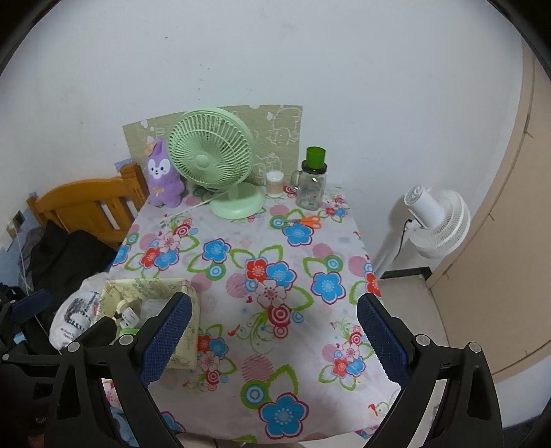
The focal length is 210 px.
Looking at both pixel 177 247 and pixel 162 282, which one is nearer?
pixel 162 282

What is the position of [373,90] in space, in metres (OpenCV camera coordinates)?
(0.302, -0.441, 0.481)

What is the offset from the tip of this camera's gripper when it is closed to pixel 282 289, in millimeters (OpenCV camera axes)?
(17, 80, 325)

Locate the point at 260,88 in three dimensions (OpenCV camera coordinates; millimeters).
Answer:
(-38, -417, 492)

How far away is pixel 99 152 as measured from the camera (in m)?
0.561

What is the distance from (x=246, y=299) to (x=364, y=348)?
269 mm

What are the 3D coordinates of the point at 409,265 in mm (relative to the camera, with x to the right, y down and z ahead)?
(920, 202, 1216)

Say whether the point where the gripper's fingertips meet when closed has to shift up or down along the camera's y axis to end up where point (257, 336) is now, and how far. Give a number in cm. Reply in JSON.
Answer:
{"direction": "down", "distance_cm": 15.8}

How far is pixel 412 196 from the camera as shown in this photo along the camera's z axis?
63.3cm

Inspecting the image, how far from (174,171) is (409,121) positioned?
80.2cm

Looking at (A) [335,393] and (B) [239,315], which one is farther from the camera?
(B) [239,315]

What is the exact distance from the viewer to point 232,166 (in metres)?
0.443

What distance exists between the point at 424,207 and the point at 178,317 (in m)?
0.769

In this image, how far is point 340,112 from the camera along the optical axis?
1.791ft

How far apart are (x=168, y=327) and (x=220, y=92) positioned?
62.2 cm

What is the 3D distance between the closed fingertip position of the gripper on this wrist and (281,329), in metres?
0.301

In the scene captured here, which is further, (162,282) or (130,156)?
(130,156)

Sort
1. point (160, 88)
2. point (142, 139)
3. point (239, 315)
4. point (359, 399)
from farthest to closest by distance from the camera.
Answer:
point (142, 139), point (160, 88), point (239, 315), point (359, 399)

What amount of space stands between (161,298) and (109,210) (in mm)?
637

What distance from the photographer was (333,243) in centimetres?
54.7

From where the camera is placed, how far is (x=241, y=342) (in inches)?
14.58

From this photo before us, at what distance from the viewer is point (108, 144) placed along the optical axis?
21.57 inches

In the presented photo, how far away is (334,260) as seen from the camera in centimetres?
50.9

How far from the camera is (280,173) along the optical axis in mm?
642

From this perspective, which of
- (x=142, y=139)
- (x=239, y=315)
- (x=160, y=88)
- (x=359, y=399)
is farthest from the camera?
(x=142, y=139)

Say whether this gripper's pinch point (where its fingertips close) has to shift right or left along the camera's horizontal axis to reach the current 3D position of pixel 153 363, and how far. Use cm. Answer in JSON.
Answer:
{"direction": "left", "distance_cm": 4.6}

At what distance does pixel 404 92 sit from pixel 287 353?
0.794 m
